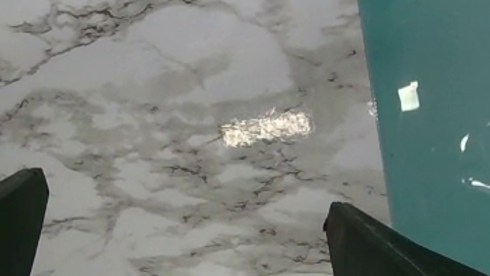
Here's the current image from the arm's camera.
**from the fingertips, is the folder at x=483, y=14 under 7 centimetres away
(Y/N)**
N

